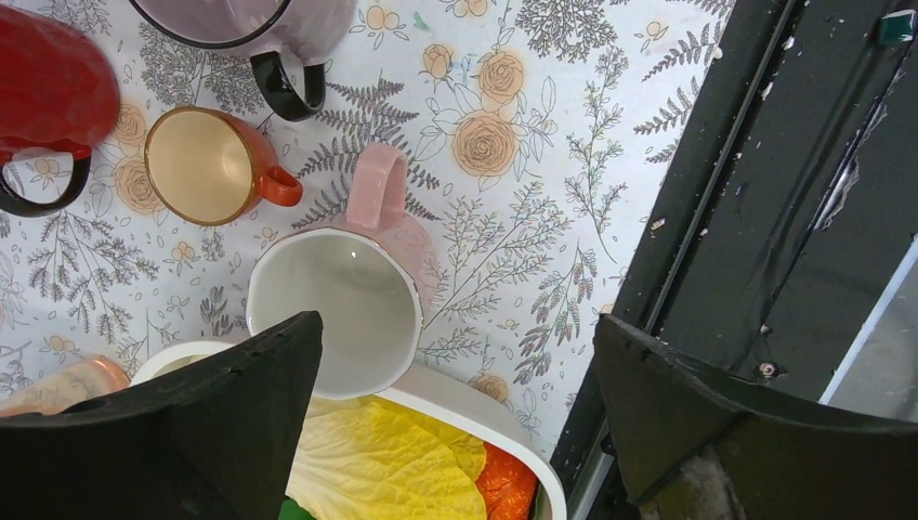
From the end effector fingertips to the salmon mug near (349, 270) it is nineteen centimetres.
